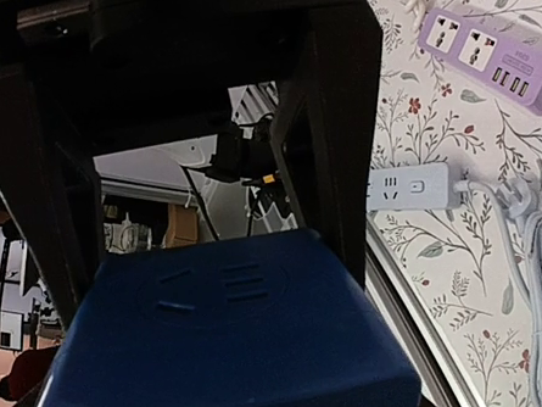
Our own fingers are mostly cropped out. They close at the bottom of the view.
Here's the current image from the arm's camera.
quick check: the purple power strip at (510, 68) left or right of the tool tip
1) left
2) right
2)

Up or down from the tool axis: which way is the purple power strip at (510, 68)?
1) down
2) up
2)

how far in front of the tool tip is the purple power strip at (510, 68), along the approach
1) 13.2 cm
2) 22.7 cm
2)

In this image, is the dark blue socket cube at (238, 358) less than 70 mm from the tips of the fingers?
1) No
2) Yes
2)

